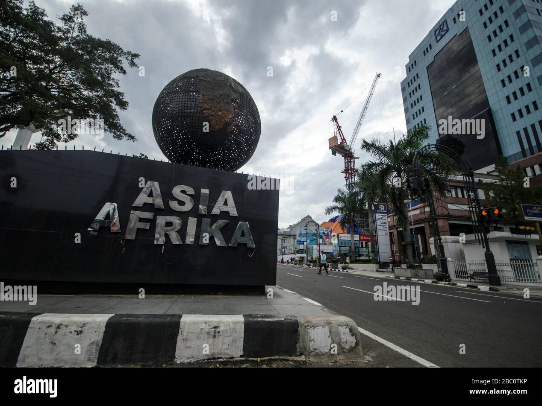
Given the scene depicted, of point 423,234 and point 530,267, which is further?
point 423,234

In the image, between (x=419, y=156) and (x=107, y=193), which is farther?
(x=419, y=156)

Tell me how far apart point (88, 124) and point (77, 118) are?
56 cm

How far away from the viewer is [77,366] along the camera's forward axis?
207 cm

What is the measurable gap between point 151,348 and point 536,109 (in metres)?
64.4

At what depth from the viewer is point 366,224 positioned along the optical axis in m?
49.4

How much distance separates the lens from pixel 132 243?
3.89 meters

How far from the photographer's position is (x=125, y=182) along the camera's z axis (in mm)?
4018

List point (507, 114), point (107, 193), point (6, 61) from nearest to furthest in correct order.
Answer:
point (107, 193) < point (6, 61) < point (507, 114)

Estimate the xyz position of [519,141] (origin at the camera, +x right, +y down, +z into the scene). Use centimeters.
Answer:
(4650, -1155, 4329)

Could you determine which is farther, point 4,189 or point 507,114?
point 507,114

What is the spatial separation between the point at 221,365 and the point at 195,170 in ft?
10.7

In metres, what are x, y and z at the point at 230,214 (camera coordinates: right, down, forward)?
(-0.80, 0.23, 4.48)

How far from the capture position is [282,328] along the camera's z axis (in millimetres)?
2483

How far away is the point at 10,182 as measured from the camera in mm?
3612

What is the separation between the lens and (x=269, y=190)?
4.84m

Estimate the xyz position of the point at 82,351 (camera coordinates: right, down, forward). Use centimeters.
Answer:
(-174, 138, 212)

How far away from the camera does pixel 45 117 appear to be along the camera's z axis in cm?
1102

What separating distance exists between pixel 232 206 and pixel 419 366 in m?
3.53

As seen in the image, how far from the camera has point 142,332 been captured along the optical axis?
7.26 ft

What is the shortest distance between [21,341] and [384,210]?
24734 mm

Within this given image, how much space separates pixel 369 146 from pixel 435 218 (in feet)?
23.5

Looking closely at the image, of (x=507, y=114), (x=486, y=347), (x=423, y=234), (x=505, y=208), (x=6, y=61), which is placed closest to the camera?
(x=486, y=347)
